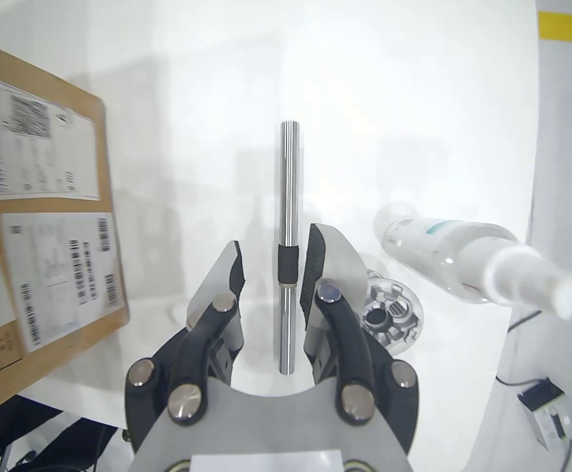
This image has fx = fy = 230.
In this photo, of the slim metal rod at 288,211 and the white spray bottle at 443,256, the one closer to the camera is the white spray bottle.
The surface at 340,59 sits 7 in from the camera.
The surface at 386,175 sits 8 in from the camera.
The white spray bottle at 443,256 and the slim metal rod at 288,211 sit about 5 in from each other.
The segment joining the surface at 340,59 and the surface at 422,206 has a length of 5 in.
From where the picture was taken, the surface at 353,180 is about 8 in away.
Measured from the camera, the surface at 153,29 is 8 in away.
